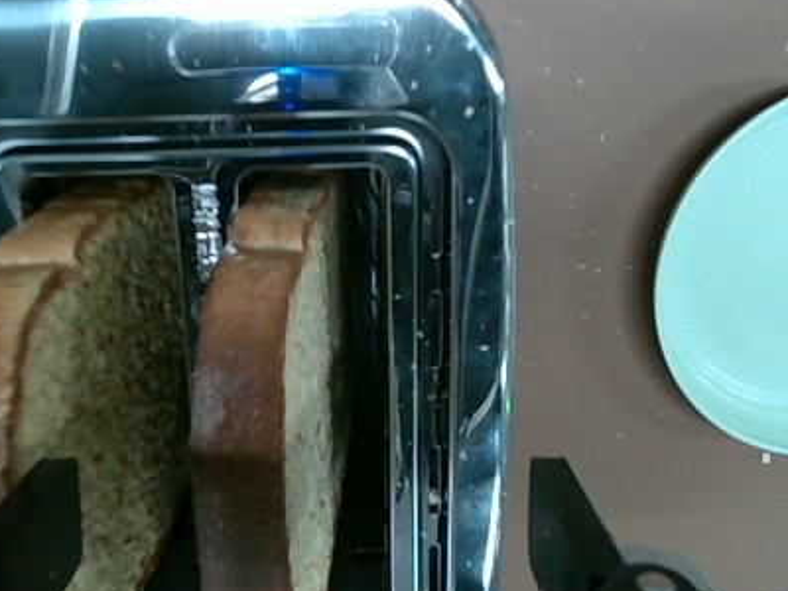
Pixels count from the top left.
Q1. Is the target, the toaster located at (201, 58), left or right of where the fingers are?
A1. I'd say left.

Q2. Distance of the toaster located at (201, 58) from the lens, in inches?
A2. Around 6.9in.

